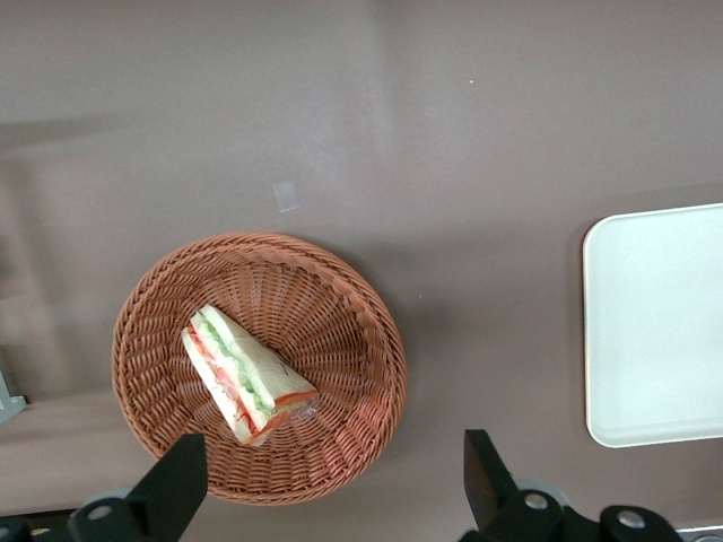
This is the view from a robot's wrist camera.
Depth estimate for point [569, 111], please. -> 43.1 cm
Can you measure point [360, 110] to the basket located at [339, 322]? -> 21.8 cm
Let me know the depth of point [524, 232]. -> 45.7 cm
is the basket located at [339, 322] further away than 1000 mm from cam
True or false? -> false
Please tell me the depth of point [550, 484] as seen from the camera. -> 51.9 cm
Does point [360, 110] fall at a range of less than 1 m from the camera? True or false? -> true
